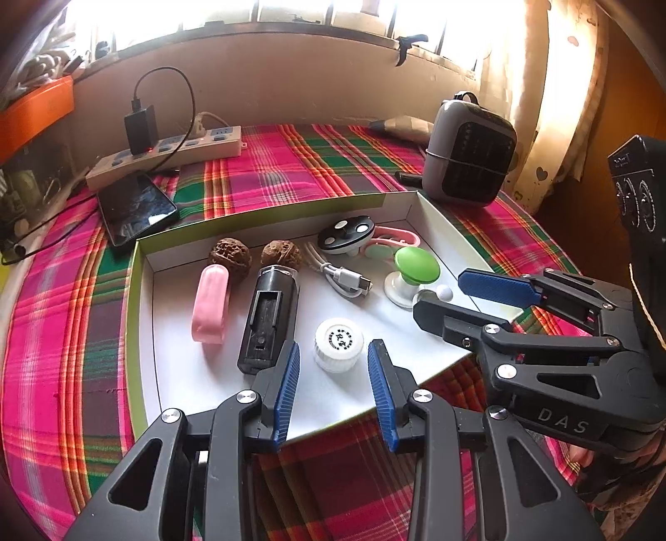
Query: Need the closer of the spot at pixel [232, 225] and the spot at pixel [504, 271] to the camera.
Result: spot at pixel [232, 225]
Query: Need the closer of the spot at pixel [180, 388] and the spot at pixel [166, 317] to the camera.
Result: spot at pixel [180, 388]
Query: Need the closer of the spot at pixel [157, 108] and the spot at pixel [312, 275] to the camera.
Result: spot at pixel [312, 275]
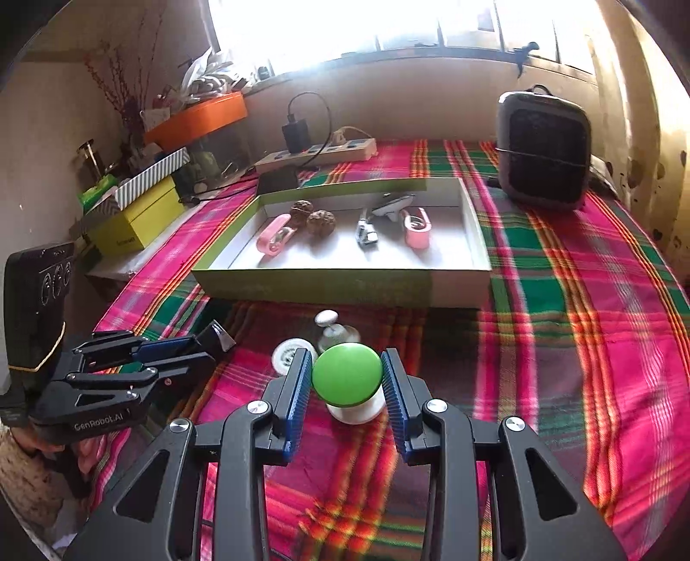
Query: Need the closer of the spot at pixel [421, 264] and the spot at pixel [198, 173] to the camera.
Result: spot at pixel [421, 264]
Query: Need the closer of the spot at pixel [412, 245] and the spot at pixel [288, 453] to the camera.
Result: spot at pixel [288, 453]
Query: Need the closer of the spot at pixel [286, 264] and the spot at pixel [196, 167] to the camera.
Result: spot at pixel [286, 264]
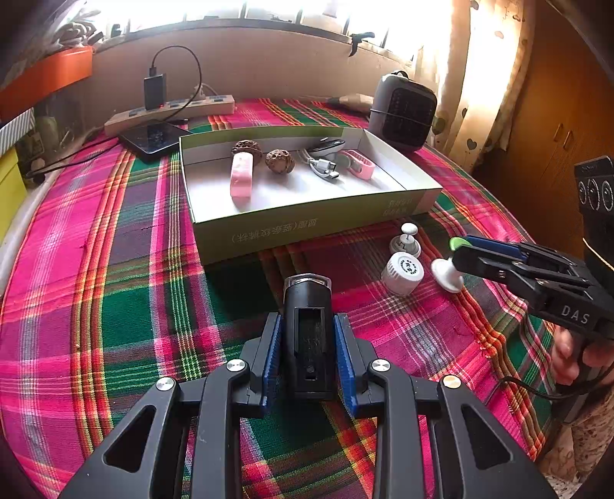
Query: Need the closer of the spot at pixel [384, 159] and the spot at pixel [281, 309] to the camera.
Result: spot at pixel [281, 309]
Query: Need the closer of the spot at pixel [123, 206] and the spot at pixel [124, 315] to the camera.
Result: spot at pixel [124, 315]
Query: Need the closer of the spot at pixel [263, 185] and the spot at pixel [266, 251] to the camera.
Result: spot at pixel [266, 251]
